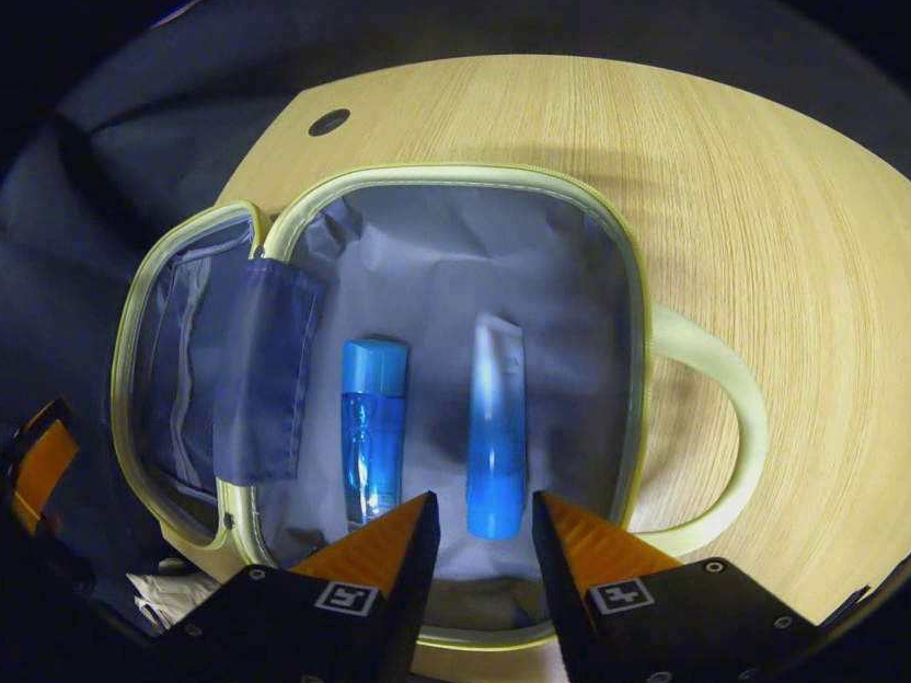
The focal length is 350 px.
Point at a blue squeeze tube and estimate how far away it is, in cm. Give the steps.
Location: (495, 437)
Edges: (469, 426), (526, 426)
Apparent size = 526 − 469 = 57 px
Actual size ≈ 3.0 cm
Distance from the camera = focal length × actual size / apparent size = 350 × 3.0 / 57 = 18.4 cm
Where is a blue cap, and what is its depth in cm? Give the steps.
Location: (373, 368)
Edges: (343, 365), (404, 369)
Apparent size = √((404 − 343)² + (369 − 365)²) = 61 px
Actual size ≈ 3.8 cm
Distance from the camera = focal length × actual size / apparent size = 350 × 3.8 / 61 = 21.8 cm
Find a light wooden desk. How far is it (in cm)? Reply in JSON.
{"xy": [760, 218], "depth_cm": 19.4}
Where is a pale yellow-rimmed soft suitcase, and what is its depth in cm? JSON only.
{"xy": [540, 181], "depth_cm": 16.2}
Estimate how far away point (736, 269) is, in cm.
19.6
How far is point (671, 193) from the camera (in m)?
0.21
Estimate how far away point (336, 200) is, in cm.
20.1
